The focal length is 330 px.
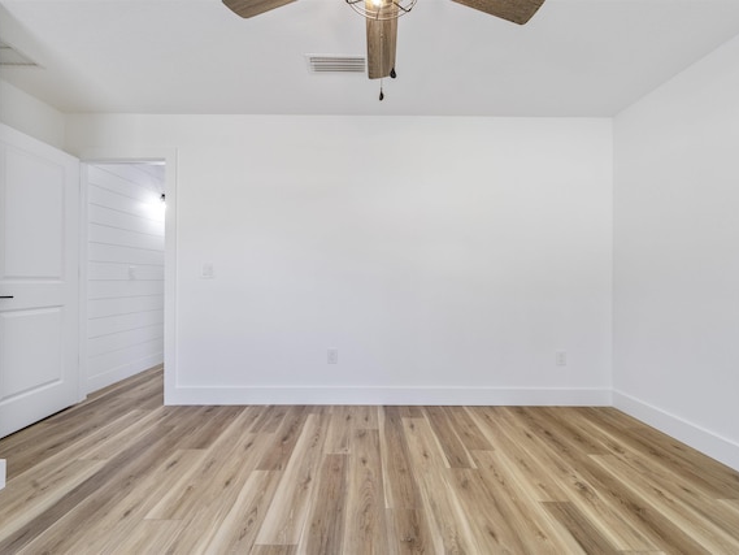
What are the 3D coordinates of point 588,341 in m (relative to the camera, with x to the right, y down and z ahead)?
(1.83, 0.53, 2.77)

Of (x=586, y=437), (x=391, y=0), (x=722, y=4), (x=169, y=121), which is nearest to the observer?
(x=391, y=0)

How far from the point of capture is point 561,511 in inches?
58.0

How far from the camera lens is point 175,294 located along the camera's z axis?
275cm

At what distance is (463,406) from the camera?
2.71 meters

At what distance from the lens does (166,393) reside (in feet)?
8.87

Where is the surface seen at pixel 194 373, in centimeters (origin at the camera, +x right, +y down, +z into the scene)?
(-144, 79, 273)

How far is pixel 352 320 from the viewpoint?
9.08ft

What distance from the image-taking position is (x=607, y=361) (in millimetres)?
2773

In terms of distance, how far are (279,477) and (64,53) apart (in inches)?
109

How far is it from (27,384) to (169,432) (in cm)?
108

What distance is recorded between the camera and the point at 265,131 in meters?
2.76

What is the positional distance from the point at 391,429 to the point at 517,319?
1.38 meters

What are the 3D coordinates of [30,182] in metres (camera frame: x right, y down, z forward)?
(-2.37, -0.66, 2.32)

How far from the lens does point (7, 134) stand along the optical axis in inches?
83.2

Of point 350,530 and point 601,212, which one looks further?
point 601,212

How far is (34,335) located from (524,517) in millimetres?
3244

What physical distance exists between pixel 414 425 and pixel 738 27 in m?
2.97

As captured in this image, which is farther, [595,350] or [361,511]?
[595,350]

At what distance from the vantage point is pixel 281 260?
277 cm

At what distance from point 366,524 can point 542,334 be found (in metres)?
2.07

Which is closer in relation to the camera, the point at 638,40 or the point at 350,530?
the point at 350,530

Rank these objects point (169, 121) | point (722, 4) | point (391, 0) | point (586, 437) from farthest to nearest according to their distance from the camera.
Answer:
point (169, 121) → point (586, 437) → point (722, 4) → point (391, 0)
